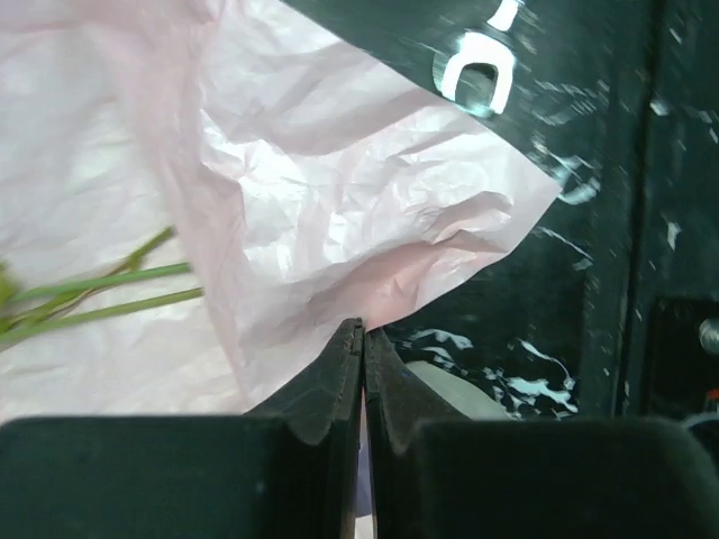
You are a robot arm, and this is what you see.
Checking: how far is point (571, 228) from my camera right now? 0.286 meters
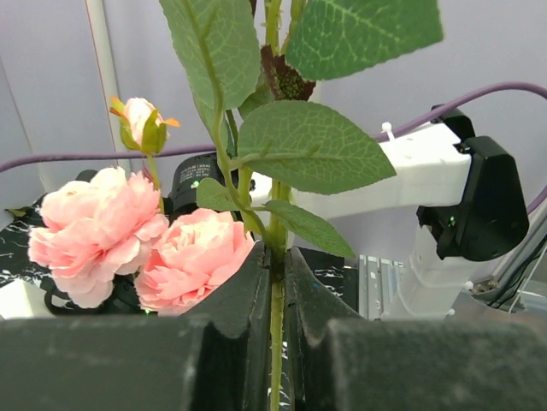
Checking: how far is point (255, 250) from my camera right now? 0.136 meters
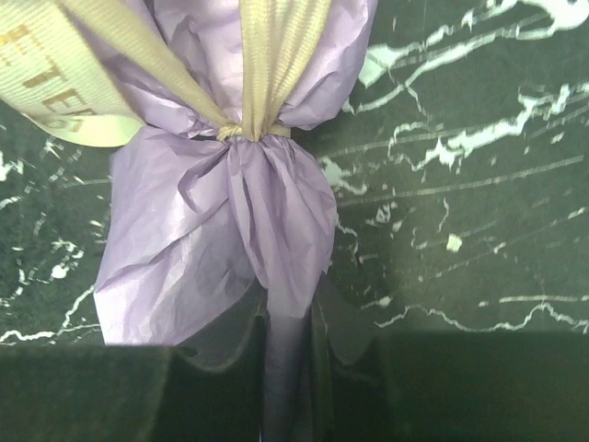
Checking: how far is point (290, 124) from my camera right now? 0.132 meters
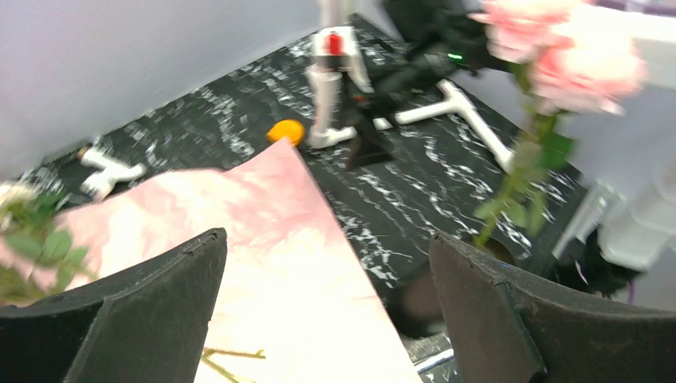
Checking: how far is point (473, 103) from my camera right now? 0.830 meters
